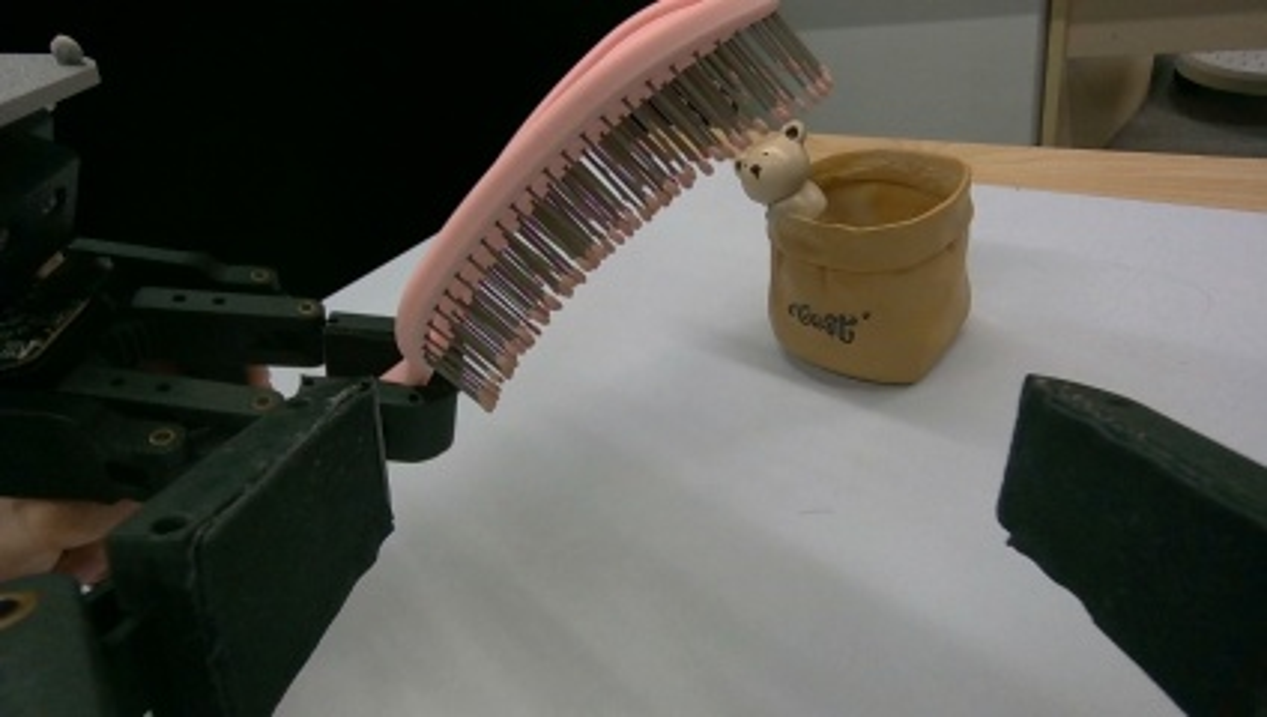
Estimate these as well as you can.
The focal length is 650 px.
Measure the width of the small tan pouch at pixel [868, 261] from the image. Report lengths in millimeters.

~73 millimeters.

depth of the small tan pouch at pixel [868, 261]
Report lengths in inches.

~9.3 inches.

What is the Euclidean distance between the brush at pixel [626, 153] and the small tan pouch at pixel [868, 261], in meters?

~0.139 meters.

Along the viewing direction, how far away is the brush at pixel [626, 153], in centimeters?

~12.9 centimeters.

